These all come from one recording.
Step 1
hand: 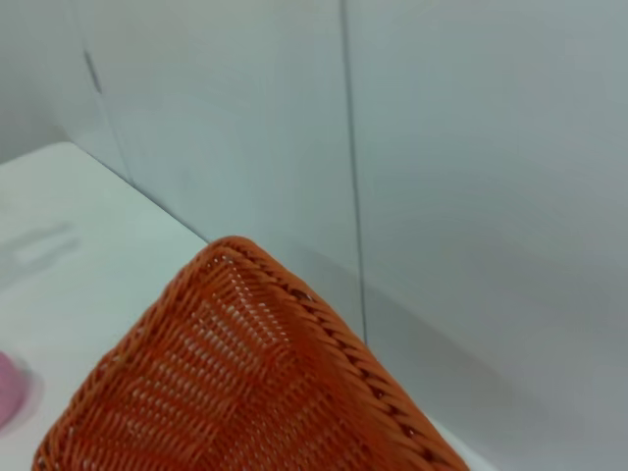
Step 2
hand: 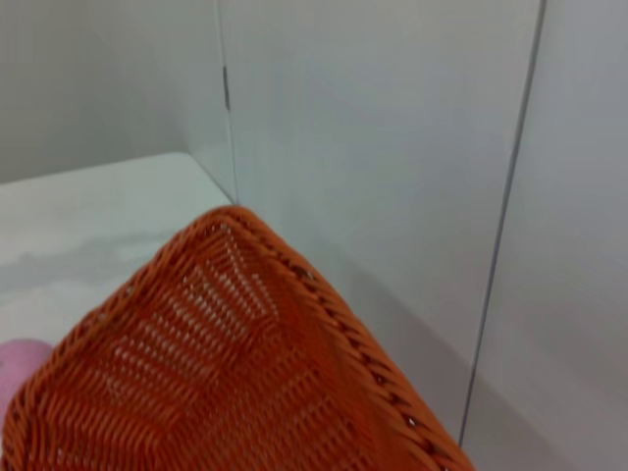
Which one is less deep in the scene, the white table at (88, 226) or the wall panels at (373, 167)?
the wall panels

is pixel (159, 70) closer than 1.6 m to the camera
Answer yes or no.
yes

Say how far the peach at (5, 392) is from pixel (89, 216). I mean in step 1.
~0.258 m

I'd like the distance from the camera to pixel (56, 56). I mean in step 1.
~0.673 m

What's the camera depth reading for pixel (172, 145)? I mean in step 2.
~0.862 m

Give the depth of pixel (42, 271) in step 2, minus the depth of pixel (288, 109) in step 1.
0.200 m

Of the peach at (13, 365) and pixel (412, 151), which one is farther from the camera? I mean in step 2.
the peach at (13, 365)

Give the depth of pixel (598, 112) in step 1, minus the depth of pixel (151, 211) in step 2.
-0.457 m

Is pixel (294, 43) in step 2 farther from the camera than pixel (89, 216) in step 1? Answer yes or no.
no

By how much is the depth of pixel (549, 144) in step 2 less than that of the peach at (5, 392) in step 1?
0.221 m

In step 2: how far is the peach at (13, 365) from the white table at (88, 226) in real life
~0.230 m

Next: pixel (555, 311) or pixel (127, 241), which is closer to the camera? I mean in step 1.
pixel (555, 311)

